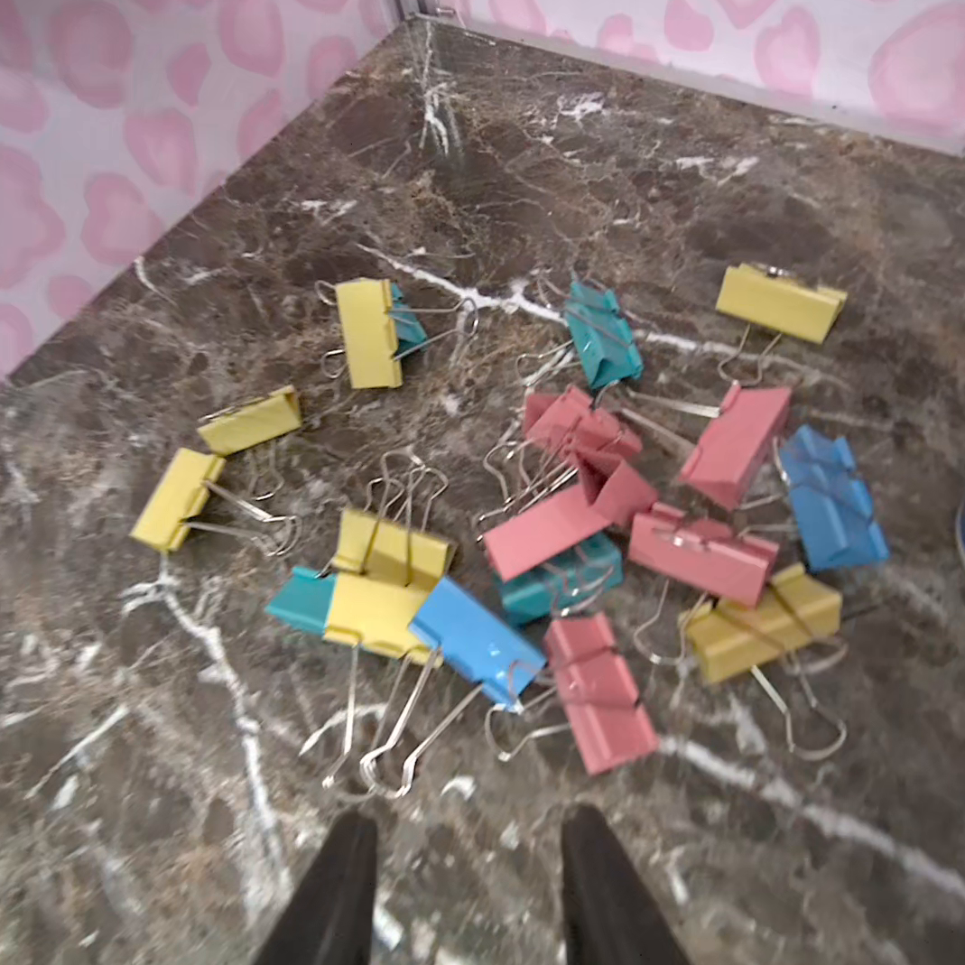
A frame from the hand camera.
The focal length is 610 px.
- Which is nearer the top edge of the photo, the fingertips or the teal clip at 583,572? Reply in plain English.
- The teal clip at 583,572 is nearer the top of the photo than the fingertips.
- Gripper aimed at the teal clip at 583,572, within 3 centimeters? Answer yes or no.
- no
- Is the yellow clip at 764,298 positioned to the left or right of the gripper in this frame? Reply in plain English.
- Relative to the gripper, the yellow clip at 764,298 is on the right.
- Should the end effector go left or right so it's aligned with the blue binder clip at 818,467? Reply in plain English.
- The lateral correction needed for the blue binder clip at 818,467 is to the right.
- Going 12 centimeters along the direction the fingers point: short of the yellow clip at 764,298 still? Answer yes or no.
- yes
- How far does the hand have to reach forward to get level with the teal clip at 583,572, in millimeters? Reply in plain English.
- The along-axis distance from the fingertips to the teal clip at 583,572 works out to 143 millimeters.
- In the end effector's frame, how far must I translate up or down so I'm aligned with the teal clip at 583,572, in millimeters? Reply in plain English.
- For the arm to point straight at the teal clip at 583,572, its up/down shift in gripper coordinates is 45 millimeters down.
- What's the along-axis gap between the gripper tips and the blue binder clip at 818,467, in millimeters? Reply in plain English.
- The approach depth from the fingertips to the blue binder clip at 818,467 is about 157 millimeters.
